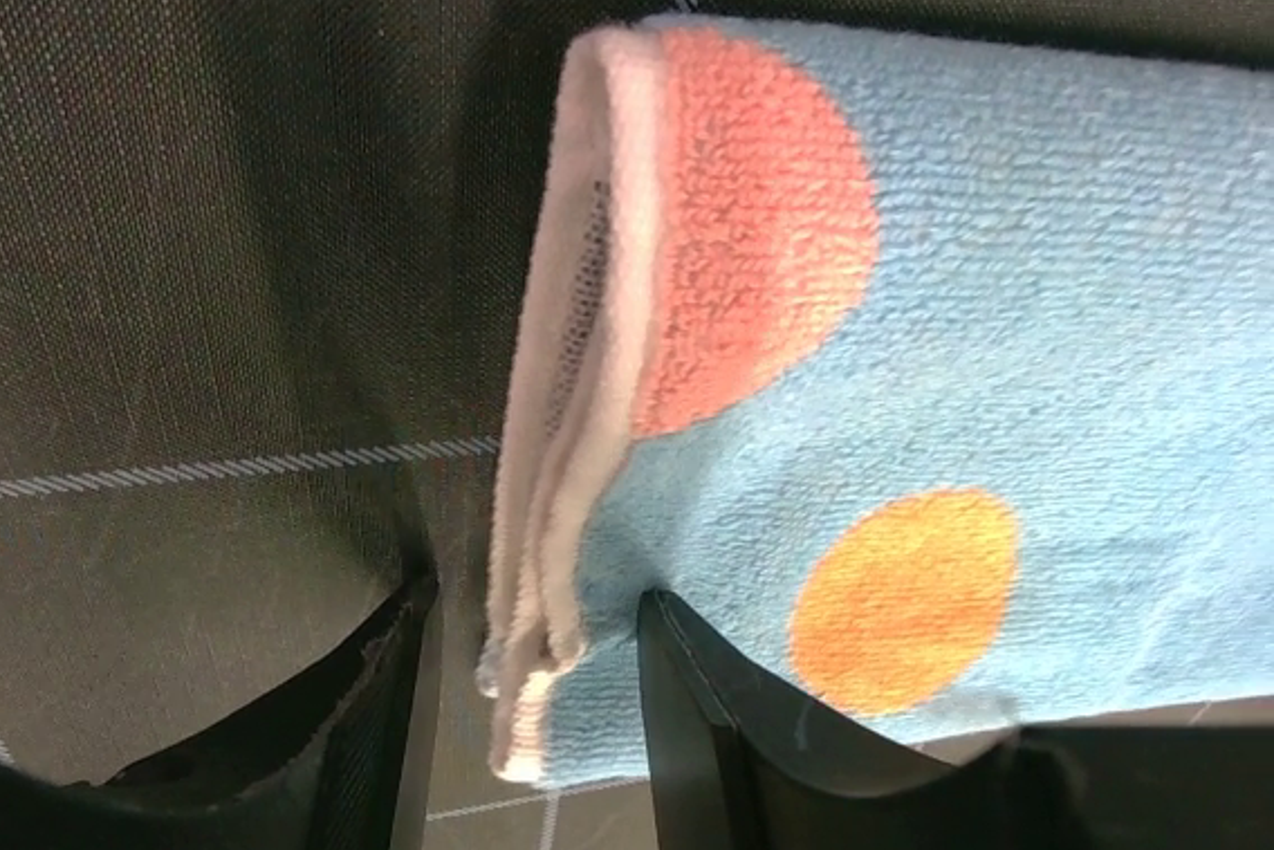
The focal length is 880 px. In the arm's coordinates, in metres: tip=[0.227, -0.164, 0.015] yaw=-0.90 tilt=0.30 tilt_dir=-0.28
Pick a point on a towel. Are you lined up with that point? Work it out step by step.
Towel: pixel (893, 371)
Spot straight below the gripper: (538, 606)
Error right in the picture ~ 0.047 m
Error up in the picture ~ 0.047 m
Picture right, in the arm's axes = (cos(yaw), sin(yaw)) = (cos(-0.90), sin(-0.90)) = (0.622, -0.783)
Picture up, in the arm's axes = (-sin(yaw), cos(yaw)) = (0.783, 0.622)
Move = error right * picture right + error up * picture up = 0.047 * (0.622, -0.783) + 0.047 * (0.783, 0.622) = (0.066, -0.008) m
New position = tip + move = (0.227, -0.164) + (0.066, -0.008) = (0.293, -0.172) m
Length of the move = sqrt(0.066**2 + (-0.008)**2) = 0.066 m
Lined up (within 0.02 m)? 0.066 >= 0.02, so no
